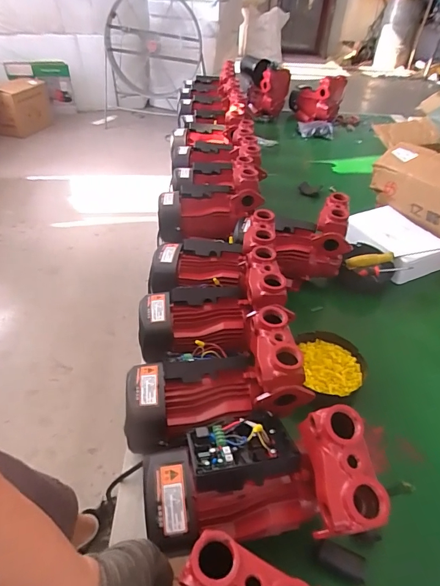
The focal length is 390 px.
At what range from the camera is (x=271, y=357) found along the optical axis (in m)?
0.498

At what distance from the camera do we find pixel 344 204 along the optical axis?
0.774 metres

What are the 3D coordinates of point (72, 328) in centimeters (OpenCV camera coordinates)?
(-65.3, 15.8, 171.3)

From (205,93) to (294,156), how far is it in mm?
431

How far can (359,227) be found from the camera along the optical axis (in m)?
0.951

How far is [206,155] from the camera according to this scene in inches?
43.64

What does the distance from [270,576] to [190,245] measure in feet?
1.890

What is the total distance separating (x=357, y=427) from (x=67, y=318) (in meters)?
1.597

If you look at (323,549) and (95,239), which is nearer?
(323,549)

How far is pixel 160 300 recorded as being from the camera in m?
0.667

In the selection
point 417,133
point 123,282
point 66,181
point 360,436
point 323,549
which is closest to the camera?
point 360,436

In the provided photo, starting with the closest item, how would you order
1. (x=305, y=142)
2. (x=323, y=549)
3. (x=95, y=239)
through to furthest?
(x=323, y=549) < (x=305, y=142) < (x=95, y=239)

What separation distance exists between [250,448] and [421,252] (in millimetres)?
641

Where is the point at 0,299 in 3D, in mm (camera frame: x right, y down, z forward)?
(-1048, 30, 1845)

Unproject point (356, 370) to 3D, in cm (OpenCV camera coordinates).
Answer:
(24.2, 13.7, 68.6)

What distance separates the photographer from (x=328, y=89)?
144.8 centimetres

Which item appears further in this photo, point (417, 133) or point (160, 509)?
point (417, 133)

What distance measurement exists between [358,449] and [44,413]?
4.376ft

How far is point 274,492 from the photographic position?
1.470ft

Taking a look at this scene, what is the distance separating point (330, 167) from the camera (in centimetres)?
132.0

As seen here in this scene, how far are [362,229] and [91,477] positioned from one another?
1.126 m

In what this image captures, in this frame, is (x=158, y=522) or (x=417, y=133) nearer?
(x=158, y=522)

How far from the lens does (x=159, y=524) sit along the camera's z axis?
41.5 cm
